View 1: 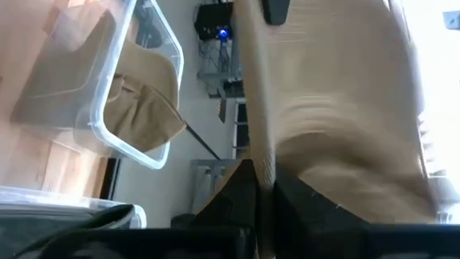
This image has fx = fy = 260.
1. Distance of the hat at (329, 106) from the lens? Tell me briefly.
About 0.168 m from the camera.
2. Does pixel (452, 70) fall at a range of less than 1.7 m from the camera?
no
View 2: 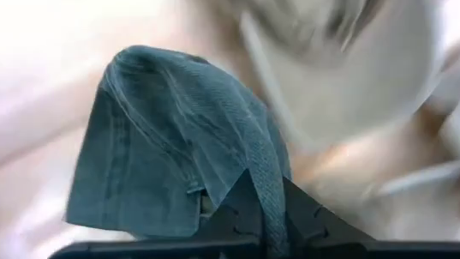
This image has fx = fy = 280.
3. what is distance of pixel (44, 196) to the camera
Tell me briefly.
About 0.225 m from the camera.
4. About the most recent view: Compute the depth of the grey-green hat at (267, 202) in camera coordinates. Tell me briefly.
Around 0.079 m.
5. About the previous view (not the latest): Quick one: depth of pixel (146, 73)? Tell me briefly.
Around 0.489 m.
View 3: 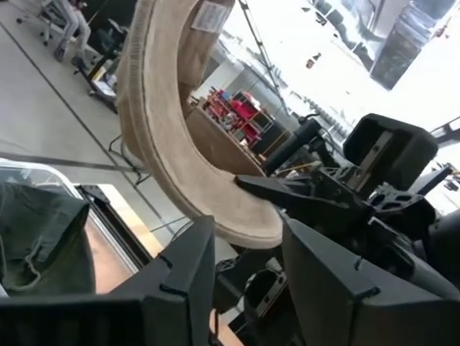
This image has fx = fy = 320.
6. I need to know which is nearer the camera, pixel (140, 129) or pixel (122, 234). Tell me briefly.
Closer: pixel (140, 129)
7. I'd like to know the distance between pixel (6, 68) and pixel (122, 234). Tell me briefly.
Roughly 3.025 m in a straight line.
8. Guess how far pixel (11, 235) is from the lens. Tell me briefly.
It's 0.389 m away.
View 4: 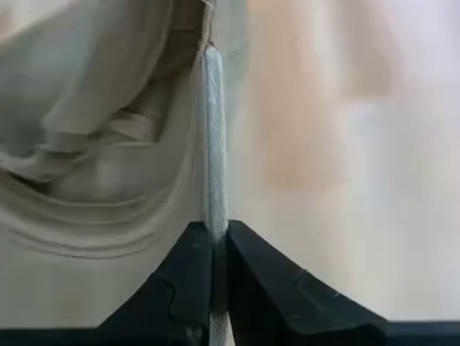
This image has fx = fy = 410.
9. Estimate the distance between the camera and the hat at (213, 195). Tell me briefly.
Maybe 0.102 m.
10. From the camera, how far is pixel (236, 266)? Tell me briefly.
I'd say 0.087 m.
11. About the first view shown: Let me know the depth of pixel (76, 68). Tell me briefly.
0.354 m, roughly.
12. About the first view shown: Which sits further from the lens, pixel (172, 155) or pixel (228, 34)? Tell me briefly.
Pixel (228, 34), by depth.
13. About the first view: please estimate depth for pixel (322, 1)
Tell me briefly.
About 0.169 m from the camera.
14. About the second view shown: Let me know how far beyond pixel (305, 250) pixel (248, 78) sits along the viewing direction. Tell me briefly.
About 0.190 m further away.
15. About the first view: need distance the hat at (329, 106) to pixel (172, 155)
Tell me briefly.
Around 2.614 m, point to point.
